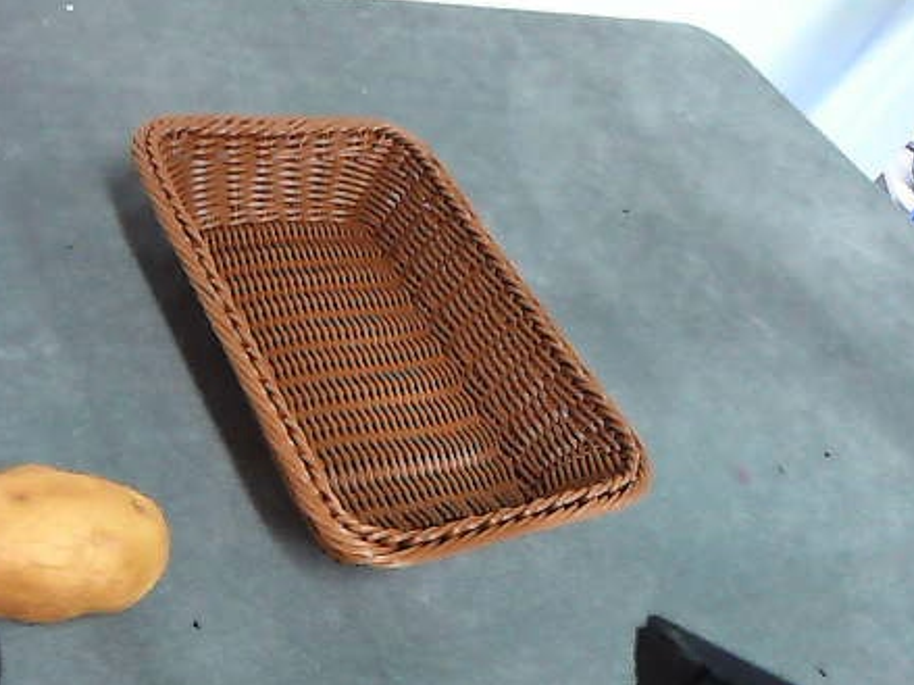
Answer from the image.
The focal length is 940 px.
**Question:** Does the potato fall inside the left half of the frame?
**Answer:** yes

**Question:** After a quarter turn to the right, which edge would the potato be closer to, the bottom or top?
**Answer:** top

